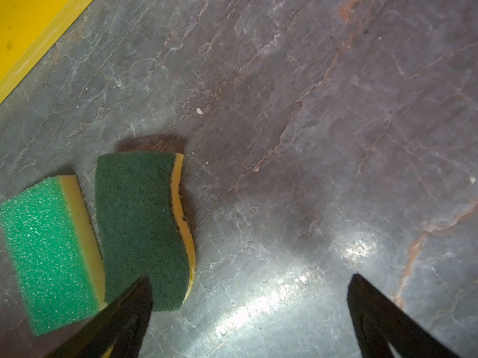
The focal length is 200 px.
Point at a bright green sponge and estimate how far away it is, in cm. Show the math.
Position in the image: (48, 248)
Edge pixels: (34, 185), (75, 322)
Size in the image = sqrt((75 - 34)^2 + (322 - 185)^2) = 143 px
Physical size ≈ 11.3 cm
Distance = focal length * physical size / size in the image = 200 * 11.3 / 143 = 15.8 cm
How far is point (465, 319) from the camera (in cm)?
13.1
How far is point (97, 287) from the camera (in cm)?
16.9
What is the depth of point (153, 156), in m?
0.148
